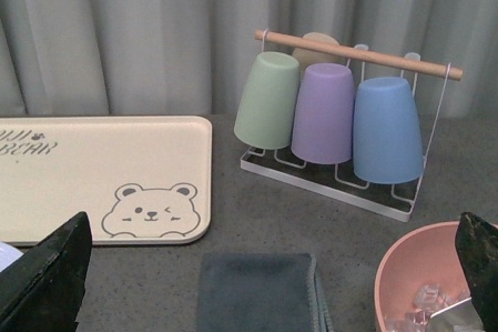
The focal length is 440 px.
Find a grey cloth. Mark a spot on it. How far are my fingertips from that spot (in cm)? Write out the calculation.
Where the fingertips would meet: pixel (263, 223), depth: about 10.0 cm
Grey cloth: pixel (264, 324), depth: about 40.5 cm
Ahead = object depth - fingertip depth = 40.5 - 10.0 = 30.5 cm
Right of the fingertips: about 2.5 cm
Down from the fingertips: about 16.2 cm
Total distance = sqrt(ahead^2 + right^2 + down^2) = sqrt(30.5^2 + 2.5^2 + 16.2^2) = 34.6 cm
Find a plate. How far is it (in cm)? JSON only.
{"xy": [14, 177], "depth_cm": 61.4}
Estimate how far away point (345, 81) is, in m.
0.502
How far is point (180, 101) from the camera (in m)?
0.754
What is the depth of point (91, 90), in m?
0.738
